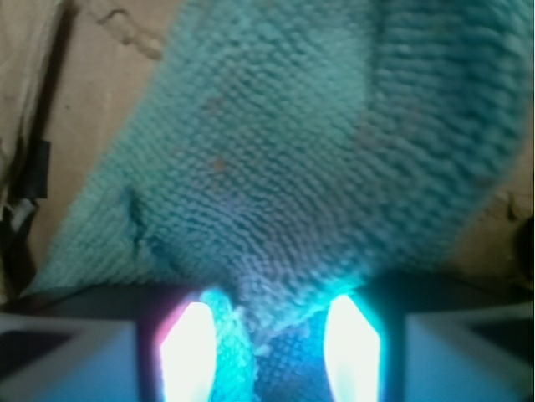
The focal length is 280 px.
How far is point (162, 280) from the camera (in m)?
0.061
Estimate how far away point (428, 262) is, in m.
0.054
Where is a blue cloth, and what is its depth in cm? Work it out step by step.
Position in the image: (311, 148)
Opposite edges: (154, 77), (453, 241)
Size in the image = √((453 - 154)² + (241 - 77)²) = 341 px
Physical size ≈ 6.6 cm
Distance = focal length × physical size / size in the image = 280 × 6.6 / 341 = 5.4 cm
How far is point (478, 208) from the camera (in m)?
0.049
